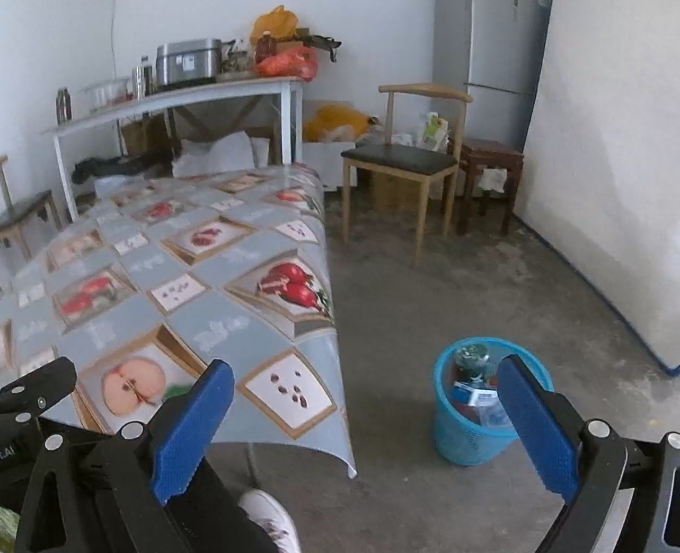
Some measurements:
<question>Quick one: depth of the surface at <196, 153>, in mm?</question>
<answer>1480</answer>
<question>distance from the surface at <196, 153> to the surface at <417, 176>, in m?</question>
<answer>1.122</answer>
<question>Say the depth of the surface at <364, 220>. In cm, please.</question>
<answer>166.2</answer>
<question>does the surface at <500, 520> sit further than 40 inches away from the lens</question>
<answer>No</answer>
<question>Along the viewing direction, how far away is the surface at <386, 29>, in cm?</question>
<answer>183.2</answer>
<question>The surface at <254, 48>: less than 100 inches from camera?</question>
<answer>Yes</answer>
